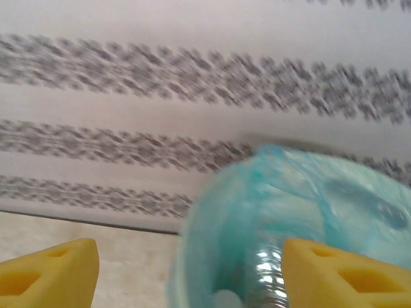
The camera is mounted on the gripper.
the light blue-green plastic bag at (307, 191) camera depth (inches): 13
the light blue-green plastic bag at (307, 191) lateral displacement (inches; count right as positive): 5
